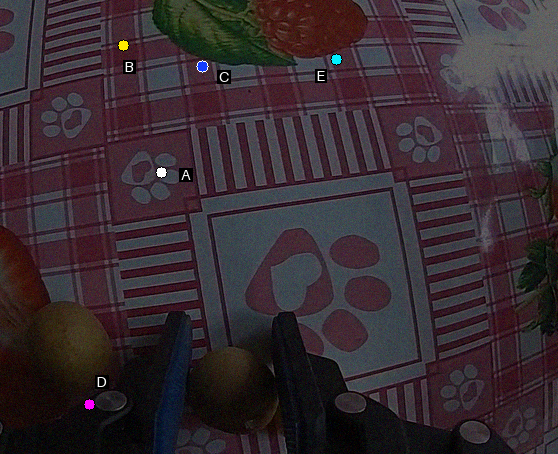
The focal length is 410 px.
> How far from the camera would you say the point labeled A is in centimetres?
13.0 cm
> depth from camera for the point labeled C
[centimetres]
13.7 cm
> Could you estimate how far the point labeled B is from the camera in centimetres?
13.5 cm
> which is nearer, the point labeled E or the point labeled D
the point labeled D
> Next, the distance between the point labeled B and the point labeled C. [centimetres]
3.3 cm
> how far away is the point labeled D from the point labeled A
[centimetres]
8.1 cm
